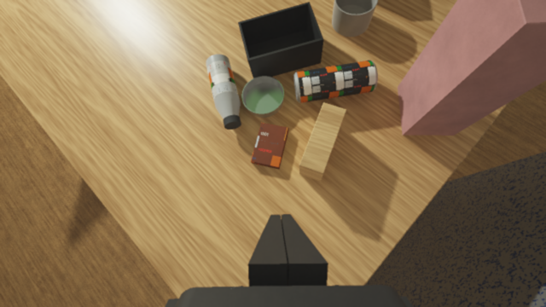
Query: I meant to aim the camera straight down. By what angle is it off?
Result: 17 deg
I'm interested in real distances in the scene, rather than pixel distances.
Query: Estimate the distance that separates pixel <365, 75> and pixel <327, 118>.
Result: 104 mm
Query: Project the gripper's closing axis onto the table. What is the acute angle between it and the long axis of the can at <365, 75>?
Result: 6 deg
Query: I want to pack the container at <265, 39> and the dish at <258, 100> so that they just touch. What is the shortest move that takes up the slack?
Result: 7 mm
